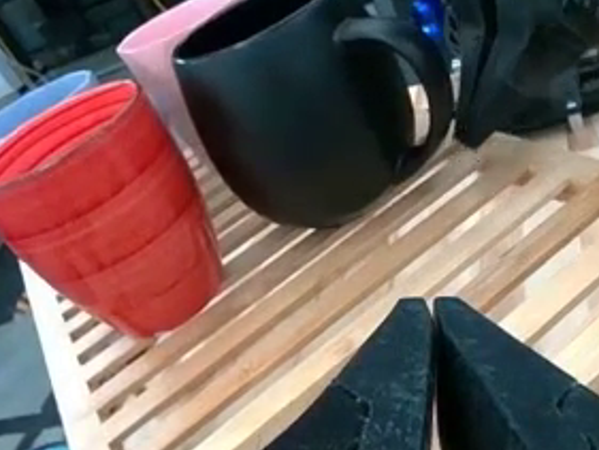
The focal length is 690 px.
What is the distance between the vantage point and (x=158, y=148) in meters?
0.325

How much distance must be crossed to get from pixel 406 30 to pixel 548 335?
0.146 meters

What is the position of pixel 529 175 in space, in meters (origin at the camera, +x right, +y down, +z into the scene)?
(0.109, -0.023, 0.316)

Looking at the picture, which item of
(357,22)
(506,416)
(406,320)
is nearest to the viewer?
(506,416)

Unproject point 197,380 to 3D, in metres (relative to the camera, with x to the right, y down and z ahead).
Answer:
(-0.043, 0.067, 0.306)

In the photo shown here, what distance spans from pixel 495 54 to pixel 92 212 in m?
0.196

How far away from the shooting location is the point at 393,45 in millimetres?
299

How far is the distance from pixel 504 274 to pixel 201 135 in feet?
0.524

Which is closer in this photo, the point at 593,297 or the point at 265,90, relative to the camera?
the point at 593,297

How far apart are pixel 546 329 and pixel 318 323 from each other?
100 millimetres

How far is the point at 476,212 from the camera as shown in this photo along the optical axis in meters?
0.309

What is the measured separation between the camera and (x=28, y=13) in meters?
4.438

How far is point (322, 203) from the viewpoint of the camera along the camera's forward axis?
1.098 ft

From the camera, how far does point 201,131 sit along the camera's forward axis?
0.338 m

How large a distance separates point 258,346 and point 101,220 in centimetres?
8.8

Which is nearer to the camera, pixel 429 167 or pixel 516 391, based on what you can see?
pixel 516 391

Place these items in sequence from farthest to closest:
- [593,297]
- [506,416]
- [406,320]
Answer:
1. [593,297]
2. [406,320]
3. [506,416]

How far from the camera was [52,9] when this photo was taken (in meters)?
4.399

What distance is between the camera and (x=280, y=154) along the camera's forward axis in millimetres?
320

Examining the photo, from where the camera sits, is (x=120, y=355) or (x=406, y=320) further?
(x=120, y=355)

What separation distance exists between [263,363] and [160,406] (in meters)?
0.049

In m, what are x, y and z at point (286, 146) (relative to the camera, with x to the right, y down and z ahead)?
(-0.005, -0.036, 0.318)

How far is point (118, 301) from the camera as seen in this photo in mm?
332
